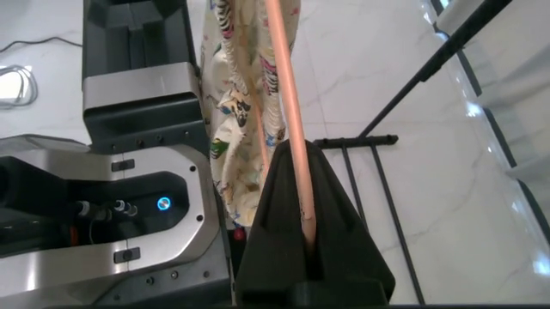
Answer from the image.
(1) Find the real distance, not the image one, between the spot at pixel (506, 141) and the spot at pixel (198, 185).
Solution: 161.4 centimeters
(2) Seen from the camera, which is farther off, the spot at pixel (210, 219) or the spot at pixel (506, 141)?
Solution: The spot at pixel (506, 141)
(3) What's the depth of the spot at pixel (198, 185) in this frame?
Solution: 32.6 centimeters
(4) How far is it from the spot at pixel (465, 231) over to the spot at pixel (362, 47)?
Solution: 101.3 centimeters
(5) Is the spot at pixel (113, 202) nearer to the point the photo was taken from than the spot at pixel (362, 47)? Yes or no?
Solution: Yes
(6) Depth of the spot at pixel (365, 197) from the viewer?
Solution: 114.3 centimeters
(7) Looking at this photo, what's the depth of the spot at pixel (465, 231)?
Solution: 115.9 centimeters
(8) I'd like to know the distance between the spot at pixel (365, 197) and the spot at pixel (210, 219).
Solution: 94.5 centimeters
